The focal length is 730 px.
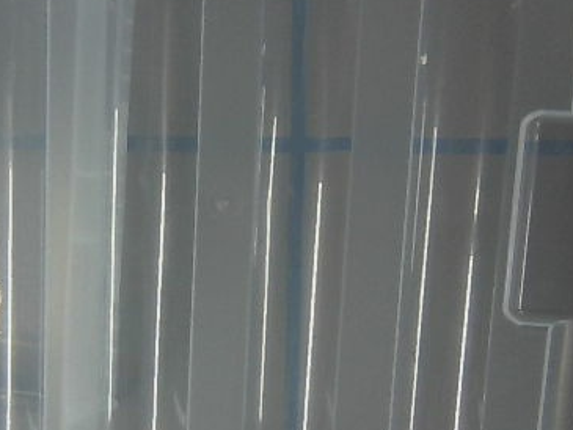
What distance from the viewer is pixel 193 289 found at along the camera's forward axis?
0.486m

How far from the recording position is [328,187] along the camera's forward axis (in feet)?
1.567

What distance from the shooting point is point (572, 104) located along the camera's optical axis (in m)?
0.473

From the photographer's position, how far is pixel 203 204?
478mm

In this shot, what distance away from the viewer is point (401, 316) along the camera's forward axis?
491 millimetres

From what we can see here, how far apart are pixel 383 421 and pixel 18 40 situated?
0.345 m

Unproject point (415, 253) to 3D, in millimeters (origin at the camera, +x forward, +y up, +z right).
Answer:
(485, -25, 85)

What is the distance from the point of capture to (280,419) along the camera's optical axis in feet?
1.641

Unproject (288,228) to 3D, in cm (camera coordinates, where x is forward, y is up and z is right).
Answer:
(48.1, -0.9, 0.1)

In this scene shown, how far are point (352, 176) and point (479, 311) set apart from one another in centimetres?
12.5

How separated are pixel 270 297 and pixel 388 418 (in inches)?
4.61

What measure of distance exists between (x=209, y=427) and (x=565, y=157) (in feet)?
0.977

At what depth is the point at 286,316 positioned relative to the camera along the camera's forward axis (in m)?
0.490

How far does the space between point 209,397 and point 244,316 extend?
0.204ft

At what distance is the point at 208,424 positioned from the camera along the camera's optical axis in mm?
500

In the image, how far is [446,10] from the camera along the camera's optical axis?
46.3 centimetres

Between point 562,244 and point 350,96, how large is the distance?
171mm

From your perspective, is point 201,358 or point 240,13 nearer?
point 240,13

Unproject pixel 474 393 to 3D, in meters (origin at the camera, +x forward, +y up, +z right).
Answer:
(0.500, -0.121, 0.128)
